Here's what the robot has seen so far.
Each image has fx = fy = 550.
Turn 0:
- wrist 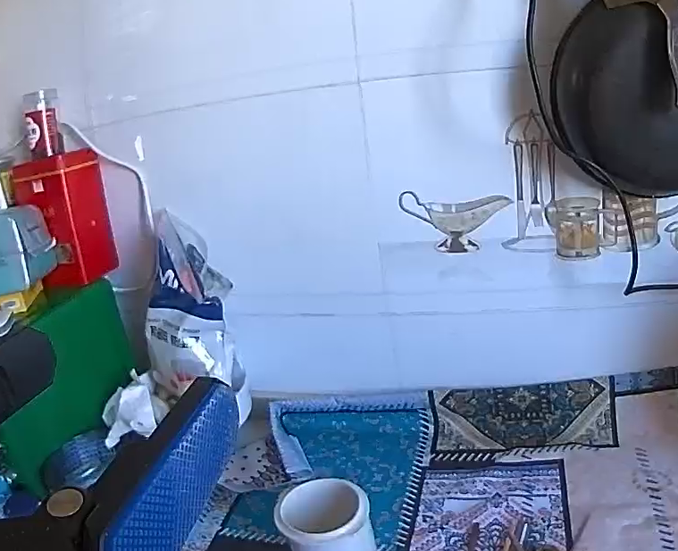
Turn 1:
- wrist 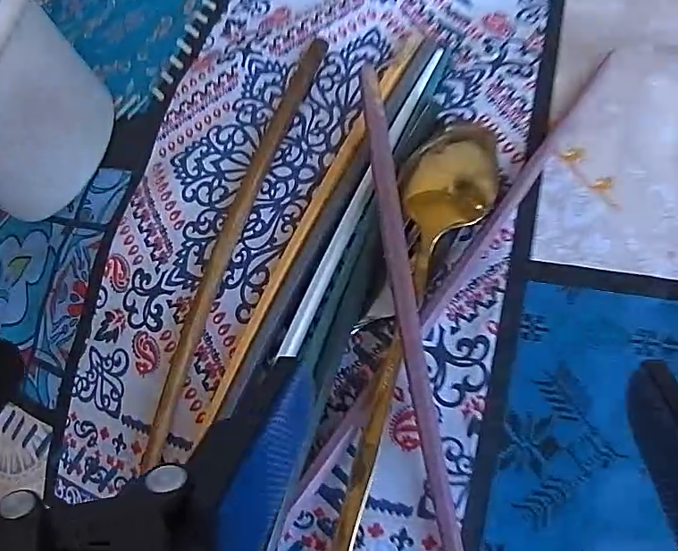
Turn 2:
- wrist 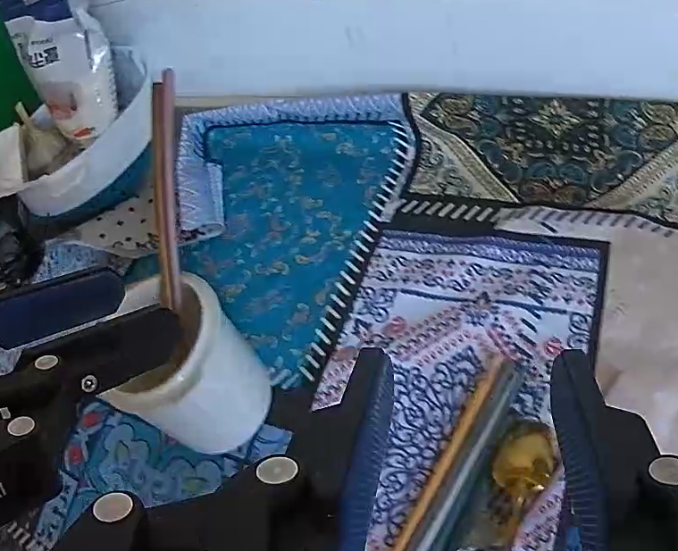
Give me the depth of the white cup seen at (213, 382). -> 30.5cm
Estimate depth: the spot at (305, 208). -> 47.1cm
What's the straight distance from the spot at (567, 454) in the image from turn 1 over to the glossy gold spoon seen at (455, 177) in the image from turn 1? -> 10.2cm
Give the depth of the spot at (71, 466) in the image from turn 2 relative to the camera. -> 38.8cm
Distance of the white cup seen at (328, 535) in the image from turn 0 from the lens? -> 46.9cm
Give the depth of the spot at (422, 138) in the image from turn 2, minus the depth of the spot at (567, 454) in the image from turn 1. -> 30.3cm
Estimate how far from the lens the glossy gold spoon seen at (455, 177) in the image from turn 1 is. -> 18.9cm
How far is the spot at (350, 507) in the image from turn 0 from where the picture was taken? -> 52.0cm
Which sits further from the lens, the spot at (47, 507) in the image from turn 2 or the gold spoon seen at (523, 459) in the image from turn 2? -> the spot at (47, 507) in the image from turn 2
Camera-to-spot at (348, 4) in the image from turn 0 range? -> 59.0cm
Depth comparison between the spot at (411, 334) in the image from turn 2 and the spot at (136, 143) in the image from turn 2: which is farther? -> the spot at (136, 143) in the image from turn 2
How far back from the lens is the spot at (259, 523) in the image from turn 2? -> 7.2cm
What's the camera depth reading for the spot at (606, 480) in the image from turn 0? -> 56.2cm
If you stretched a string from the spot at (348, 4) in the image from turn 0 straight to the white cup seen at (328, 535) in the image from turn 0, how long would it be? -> 56.4cm
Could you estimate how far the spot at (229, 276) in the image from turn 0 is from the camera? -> 77.5cm
